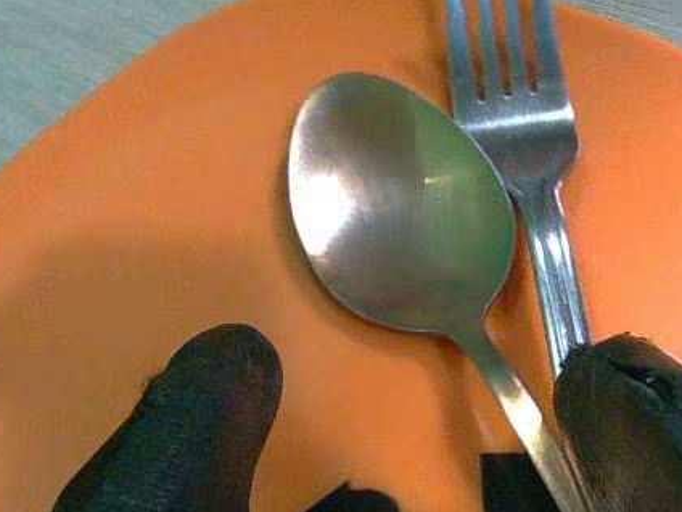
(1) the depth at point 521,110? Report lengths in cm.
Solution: ~13.8 cm
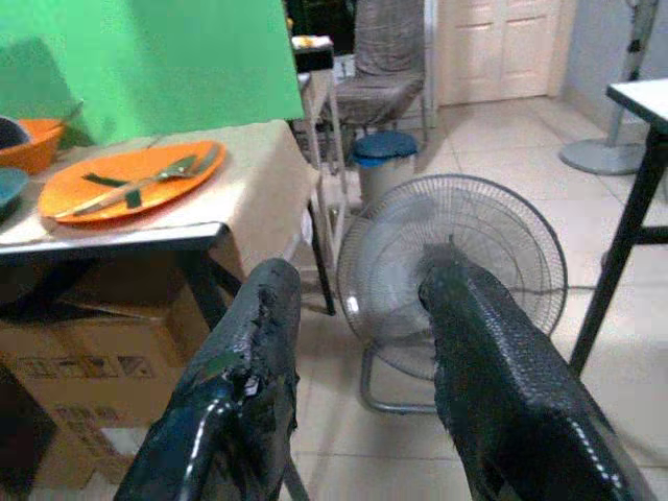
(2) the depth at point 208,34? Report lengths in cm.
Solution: ~61.2 cm
